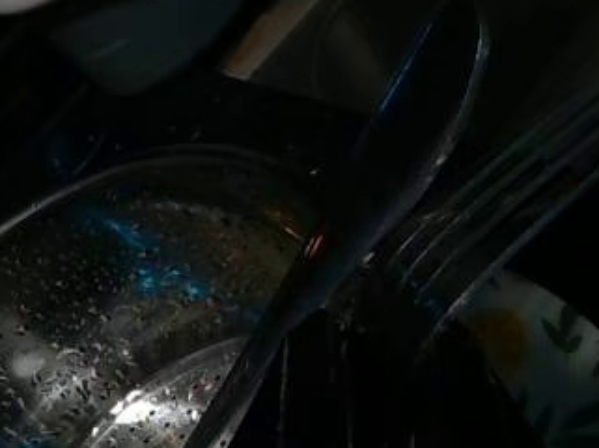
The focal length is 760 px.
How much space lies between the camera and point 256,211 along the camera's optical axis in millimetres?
160

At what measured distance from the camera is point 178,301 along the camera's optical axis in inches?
7.34

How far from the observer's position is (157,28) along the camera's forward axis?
1.232ft

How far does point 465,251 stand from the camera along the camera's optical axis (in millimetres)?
95

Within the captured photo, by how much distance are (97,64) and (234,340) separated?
249mm

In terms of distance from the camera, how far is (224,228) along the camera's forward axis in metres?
0.169

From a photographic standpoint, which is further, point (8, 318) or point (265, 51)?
point (265, 51)

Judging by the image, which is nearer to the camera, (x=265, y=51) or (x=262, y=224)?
(x=262, y=224)

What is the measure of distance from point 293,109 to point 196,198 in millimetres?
147

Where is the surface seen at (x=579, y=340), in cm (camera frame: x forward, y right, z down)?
(14.1, 5.2, 2.2)

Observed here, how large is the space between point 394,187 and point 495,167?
0.013 meters

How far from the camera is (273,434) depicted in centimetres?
7.9

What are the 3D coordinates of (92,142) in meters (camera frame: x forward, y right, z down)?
(0.401, -0.109, -0.043)

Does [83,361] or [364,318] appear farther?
[83,361]

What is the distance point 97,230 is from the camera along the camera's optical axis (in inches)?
7.17

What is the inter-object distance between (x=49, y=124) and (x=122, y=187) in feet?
1.010

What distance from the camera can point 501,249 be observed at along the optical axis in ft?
0.311
